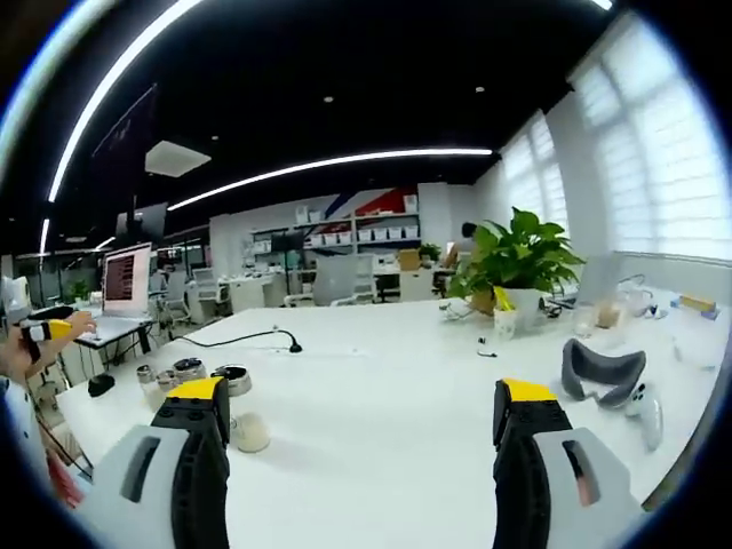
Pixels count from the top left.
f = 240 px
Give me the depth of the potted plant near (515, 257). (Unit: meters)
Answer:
0.584m
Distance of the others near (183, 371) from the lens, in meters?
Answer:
0.250m
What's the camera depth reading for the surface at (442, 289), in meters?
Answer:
3.000m
